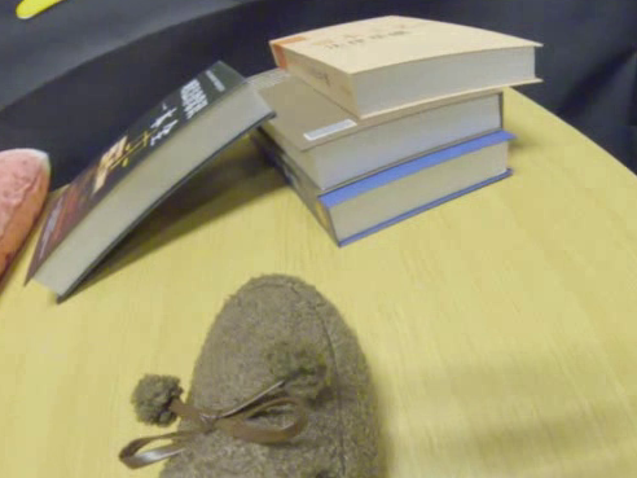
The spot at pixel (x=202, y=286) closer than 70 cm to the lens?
yes
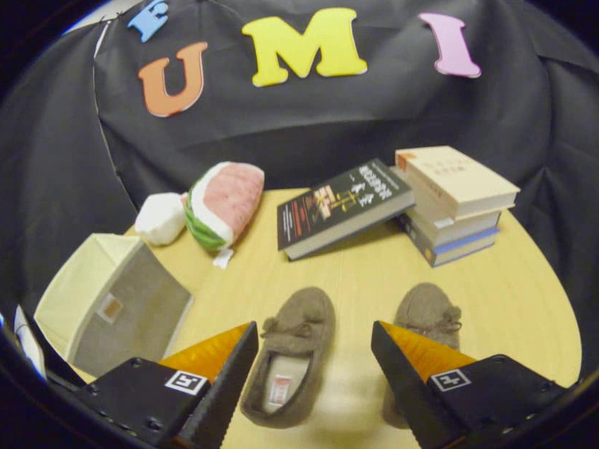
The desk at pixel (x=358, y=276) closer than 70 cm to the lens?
yes
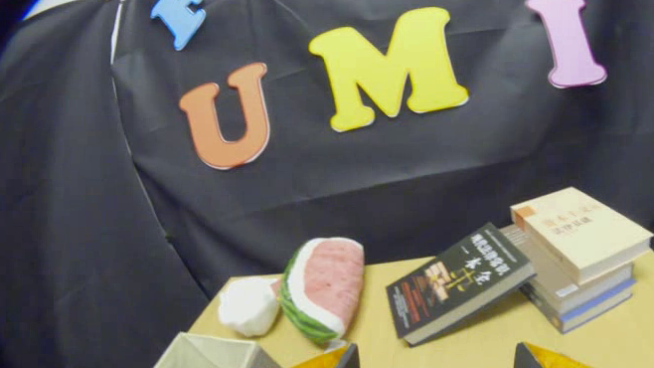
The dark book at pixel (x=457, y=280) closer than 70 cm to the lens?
yes
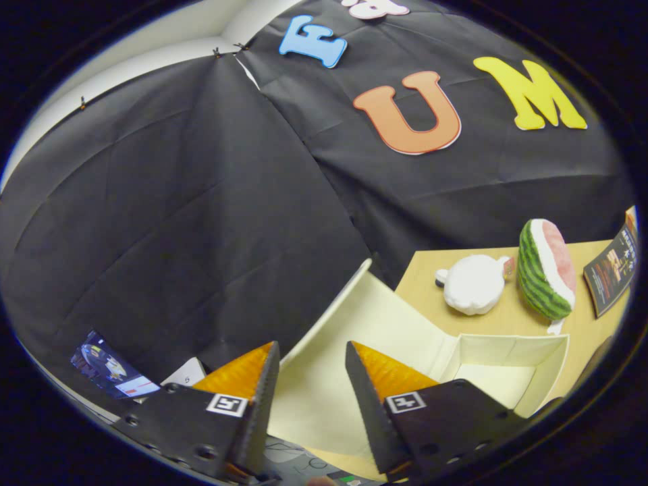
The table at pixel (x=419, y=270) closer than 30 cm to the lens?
no
